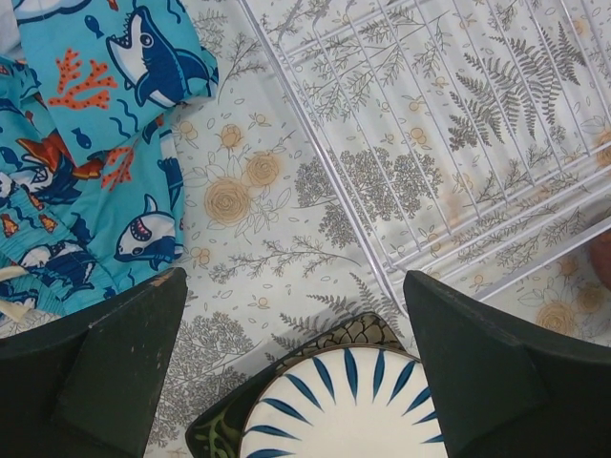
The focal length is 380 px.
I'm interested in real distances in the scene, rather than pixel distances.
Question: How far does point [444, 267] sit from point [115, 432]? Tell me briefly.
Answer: roughly 0.307 m

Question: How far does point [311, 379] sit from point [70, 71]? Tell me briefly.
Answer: roughly 0.293 m

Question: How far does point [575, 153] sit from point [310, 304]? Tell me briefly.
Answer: roughly 0.286 m

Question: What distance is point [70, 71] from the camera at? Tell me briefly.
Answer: Around 0.251 m.

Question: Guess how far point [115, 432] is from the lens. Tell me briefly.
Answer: About 0.094 m.

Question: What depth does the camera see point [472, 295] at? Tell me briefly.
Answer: 0.345 m or so.

